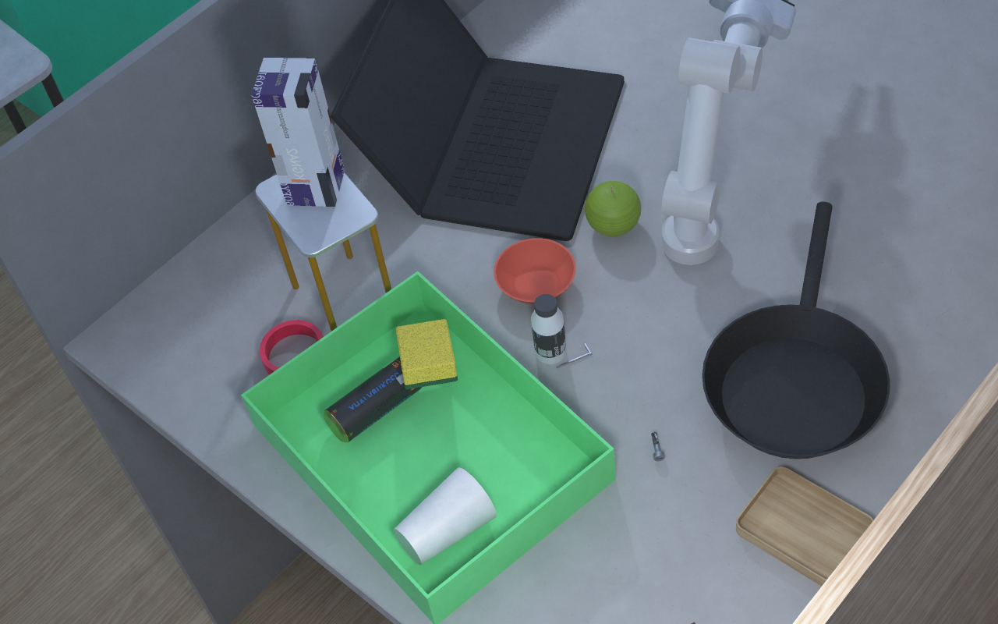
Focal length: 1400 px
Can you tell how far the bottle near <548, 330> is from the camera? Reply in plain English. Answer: Looking through the camera, the bottle near <548, 330> is about 6.1 feet away.
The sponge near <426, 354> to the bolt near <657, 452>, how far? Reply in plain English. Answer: Between the sponge near <426, 354> and the bolt near <657, 452>, the distance is 1.1 feet.
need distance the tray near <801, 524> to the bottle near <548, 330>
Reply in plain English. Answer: A string stretched from the tray near <801, 524> to the bottle near <548, 330> would measure 1.4 feet.
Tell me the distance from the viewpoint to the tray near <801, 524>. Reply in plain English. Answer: Looking through the camera, the tray near <801, 524> is about 5.7 feet away.
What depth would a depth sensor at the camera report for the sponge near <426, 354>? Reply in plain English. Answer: The camera sees the sponge near <426, 354> at a depth of 6.0 feet.
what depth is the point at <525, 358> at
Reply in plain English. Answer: The scene depth at the point at <525, 358> is 6.3 feet.
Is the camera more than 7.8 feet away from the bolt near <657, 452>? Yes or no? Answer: no
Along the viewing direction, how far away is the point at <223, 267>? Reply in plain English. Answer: From the lens, the point at <223, 267> is about 6.8 feet away.
